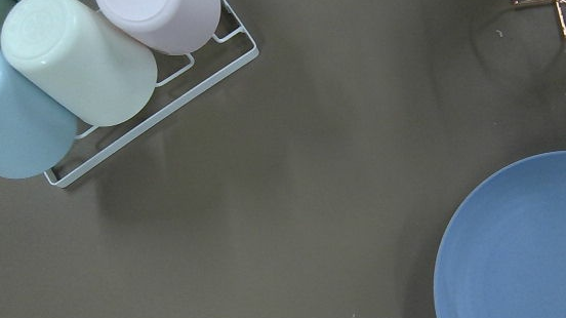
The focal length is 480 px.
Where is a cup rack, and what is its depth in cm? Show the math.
Pixel: (161, 116)
Edge pixels: (64, 187), (240, 21)
Size in the image = √((240 − 64)² + (187 − 21)²) = 242 px
True size ≈ 22.5 cm
Distance from the camera = focal length × true size ÷ size in the image = 480 × 22.5 ÷ 242 = 44.6 cm
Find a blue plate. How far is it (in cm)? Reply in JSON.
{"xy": [548, 290], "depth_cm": 38.3}
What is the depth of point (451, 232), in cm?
38.4
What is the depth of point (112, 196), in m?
0.434
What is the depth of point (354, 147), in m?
0.422
